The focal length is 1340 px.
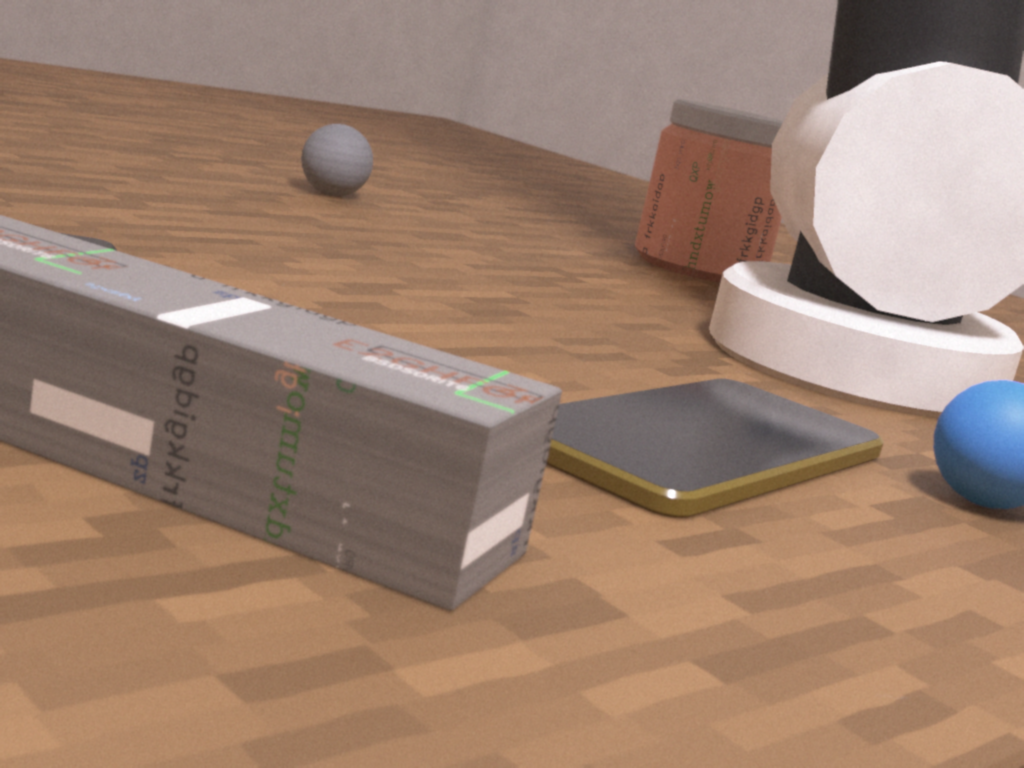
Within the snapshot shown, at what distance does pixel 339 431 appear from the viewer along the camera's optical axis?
0.294m

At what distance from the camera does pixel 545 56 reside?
13.469 feet

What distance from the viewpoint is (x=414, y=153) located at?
1.112 metres

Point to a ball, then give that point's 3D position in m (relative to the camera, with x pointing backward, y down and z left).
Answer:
(337,160), at (-0.783, -0.130, 0.102)

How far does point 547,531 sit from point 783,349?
253 millimetres

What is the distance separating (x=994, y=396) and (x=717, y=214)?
0.355 meters

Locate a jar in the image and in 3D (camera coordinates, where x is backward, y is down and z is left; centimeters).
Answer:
[710, 192], at (-77.5, -11.1, -11.5)

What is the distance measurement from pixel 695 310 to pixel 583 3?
3.487 meters

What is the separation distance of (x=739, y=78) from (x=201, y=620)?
11.825 feet

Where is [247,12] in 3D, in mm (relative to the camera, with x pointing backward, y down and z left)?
(-3552, -983, 700)

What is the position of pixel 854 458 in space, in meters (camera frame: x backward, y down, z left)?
(-0.465, 0.026, -0.119)

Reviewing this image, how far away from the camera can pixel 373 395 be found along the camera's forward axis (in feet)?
0.949

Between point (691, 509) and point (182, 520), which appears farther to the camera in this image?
point (691, 509)

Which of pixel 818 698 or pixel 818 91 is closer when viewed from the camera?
pixel 818 698

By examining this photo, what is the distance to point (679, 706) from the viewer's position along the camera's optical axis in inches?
10.70

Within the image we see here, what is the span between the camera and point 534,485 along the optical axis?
0.321 m

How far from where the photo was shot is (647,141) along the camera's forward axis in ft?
12.780

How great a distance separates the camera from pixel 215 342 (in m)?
0.302

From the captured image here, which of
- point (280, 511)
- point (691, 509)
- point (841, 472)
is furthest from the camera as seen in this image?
point (841, 472)
